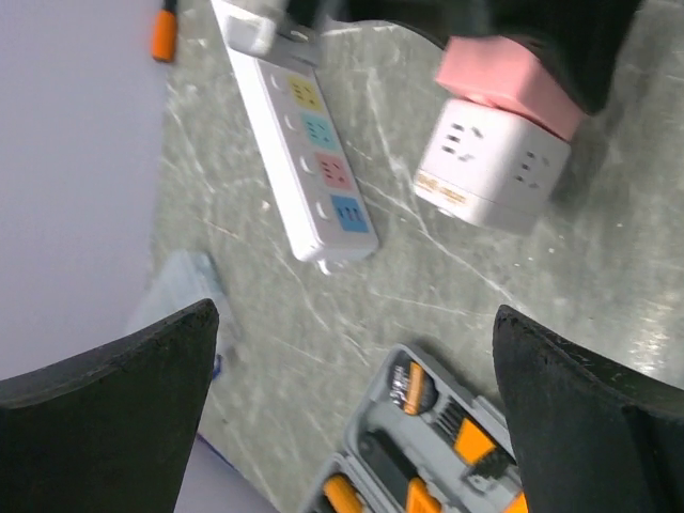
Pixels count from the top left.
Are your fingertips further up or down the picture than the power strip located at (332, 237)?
Down
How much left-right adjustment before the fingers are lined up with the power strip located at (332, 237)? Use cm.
2.7cm to the left
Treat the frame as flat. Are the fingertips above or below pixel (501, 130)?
Below
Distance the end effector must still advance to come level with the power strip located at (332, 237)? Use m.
About 0.157m
